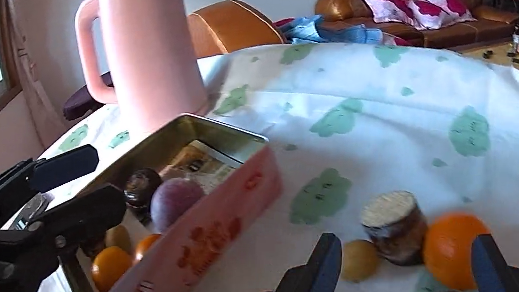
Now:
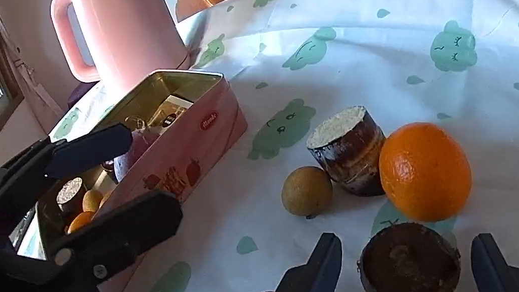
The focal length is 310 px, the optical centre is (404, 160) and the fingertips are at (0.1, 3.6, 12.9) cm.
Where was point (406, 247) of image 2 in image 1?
out of view
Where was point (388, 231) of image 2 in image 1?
out of view
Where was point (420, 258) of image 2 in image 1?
out of view
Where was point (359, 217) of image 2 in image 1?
[402, 283]
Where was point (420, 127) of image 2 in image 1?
[462, 217]
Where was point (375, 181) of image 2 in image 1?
[417, 256]
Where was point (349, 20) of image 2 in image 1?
[375, 95]
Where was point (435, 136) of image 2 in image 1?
[474, 224]
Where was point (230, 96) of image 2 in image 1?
[273, 160]
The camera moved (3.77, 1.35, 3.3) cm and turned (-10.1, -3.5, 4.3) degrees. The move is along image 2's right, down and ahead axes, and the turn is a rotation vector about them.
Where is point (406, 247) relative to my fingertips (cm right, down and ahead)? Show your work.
Same point in image 1: out of view, so can't triangulate
Depth: about 11.6 cm
Right of the camera = (x - centre x) * depth / focal length = (406 - 404) * 11.6 / 310 = 0.1 cm
Down from the camera = (y - centre y) * depth / focal length = (247 - 160) * 11.6 / 310 = 3.3 cm
From the fingertips = (right, down, depth) - fingertips = (0.1, 3.3, 11.6) - (0.1, 3.6, 12.9) = (0.0, -0.3, -1.3) cm
If I closed now, would that point be between the fingertips? yes
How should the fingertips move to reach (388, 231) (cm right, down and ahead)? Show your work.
Same point in image 1: out of view, so can't triangulate
Depth: about 12.0 cm
Right of the camera = (x - centre x) * depth / focal length = (388 - 404) * 12.0 / 310 = -0.6 cm
Down from the camera = (y - centre y) * depth / focal length = (231 - 160) * 12.0 / 310 = 2.7 cm
From the fingertips = (right, down, depth) - fingertips = (-0.6, 2.7, 12.0) - (0.1, 3.6, 12.9) = (-0.7, -0.9, -0.9) cm
If I closed now, would that point be between the fingertips? maybe
